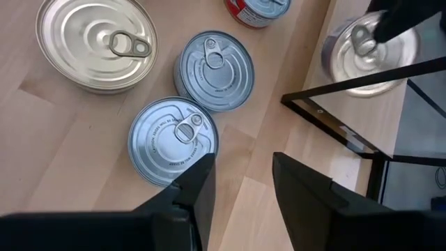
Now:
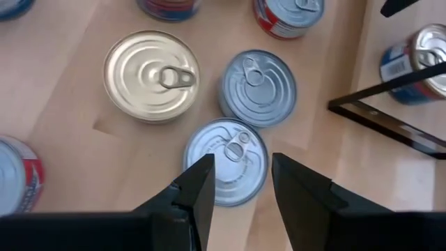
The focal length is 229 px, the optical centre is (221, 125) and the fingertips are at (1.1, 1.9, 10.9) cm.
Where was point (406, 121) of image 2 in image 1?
[345, 123]
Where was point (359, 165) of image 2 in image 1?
[302, 158]
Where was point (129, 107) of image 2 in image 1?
[69, 69]
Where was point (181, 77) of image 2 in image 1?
[135, 46]
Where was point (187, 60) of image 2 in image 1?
[144, 28]
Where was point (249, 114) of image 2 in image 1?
[204, 97]
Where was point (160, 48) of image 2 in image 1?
[114, 8]
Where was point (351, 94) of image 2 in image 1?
[303, 91]
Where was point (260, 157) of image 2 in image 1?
[210, 141]
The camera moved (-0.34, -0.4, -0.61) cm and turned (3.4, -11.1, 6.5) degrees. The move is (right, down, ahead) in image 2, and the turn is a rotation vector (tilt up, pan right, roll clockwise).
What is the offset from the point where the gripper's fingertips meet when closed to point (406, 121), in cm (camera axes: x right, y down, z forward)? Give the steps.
Same point in image 1: (345, 123)
Lens distortion: small
Corrected for the turn = (345, 123) rotated by (-3.4, 11.1, -6.5) degrees = (409, 119)
Shift in x = 409 - 406 = 3 px, too small to triangulate
Estimated depth ≈ 27.0 cm
Right of the camera ≈ 22.1 cm
Down from the camera ≈ -0.4 cm
From the fingertips = (right, down, depth) - fingertips = (22.1, -0.4, 27.0) - (1.1, 1.9, 10.9) = (21.0, -2.3, 16.1) cm
Would the fingertips close on that exact spot? no
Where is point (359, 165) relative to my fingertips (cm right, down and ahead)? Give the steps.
Same point in image 1: (302, 158)
Lens distortion: small
Corrected for the turn = (302, 158) rotated by (-3.4, 11.1, -6.5) degrees = (362, 163)
Shift in x = 362 - 359 = 3 px, too small to triangulate
Estimated depth ≈ 29.6 cm
Right of the camera ≈ 18.1 cm
Down from the camera ≈ 5.3 cm
From the fingertips = (right, down, depth) - fingertips = (18.1, 5.3, 29.6) - (1.1, 1.9, 10.9) = (17.0, 3.4, 18.7) cm
Would the fingertips close on that exact spot? no
